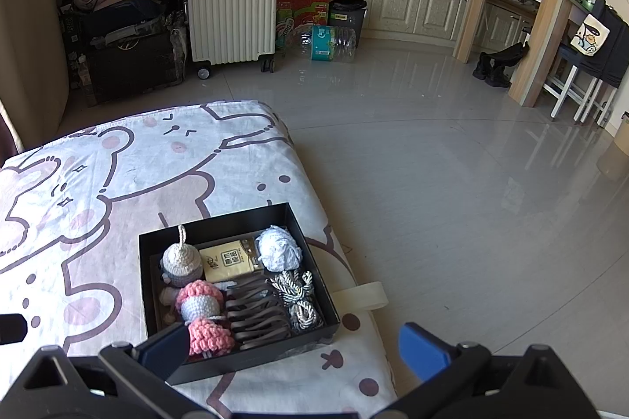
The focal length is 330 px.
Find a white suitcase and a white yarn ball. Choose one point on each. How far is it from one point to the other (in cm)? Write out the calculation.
White suitcase: at (231, 11), depth: about 100.6 cm
White yarn ball: at (280, 252), depth: about 38.6 cm
Difference in the image plane: about 93.9 cm
Depth difference = 100.6 - 38.6 = 62.0 cm
Distance = sqrt(difference in the image plane^2 + depth difference^2) = sqrt(93.9^2 + 62.0^2) = 112.5 cm
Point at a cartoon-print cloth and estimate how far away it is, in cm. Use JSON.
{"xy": [71, 204], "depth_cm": 49.3}
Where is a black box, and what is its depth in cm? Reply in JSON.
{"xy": [146, 287], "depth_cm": 35.3}
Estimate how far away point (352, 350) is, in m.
0.384
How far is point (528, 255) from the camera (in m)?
0.712
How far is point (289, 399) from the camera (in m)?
0.339
